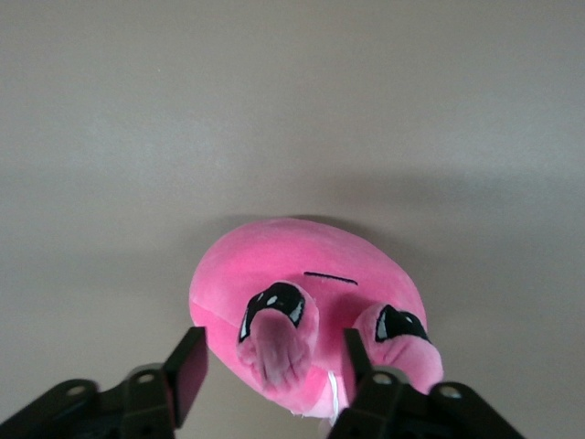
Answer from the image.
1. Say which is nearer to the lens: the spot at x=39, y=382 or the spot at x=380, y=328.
the spot at x=380, y=328
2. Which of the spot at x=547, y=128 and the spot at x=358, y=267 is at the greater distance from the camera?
the spot at x=547, y=128
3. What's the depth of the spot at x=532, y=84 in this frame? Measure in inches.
about 12.7 inches
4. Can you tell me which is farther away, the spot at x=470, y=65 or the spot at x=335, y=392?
the spot at x=470, y=65
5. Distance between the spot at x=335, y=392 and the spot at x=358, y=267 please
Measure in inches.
about 3.3 inches
